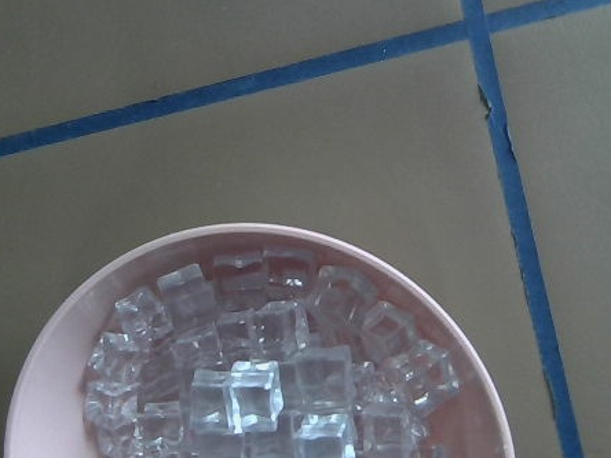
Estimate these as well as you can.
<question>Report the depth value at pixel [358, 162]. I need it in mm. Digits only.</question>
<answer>334</answer>
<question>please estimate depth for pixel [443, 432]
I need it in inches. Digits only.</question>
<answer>11.5</answer>
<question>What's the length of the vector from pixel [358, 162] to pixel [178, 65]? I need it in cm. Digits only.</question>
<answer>11.0</answer>
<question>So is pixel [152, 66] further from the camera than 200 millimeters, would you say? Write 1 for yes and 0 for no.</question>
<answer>1</answer>
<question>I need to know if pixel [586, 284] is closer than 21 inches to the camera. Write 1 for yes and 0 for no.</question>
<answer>1</answer>
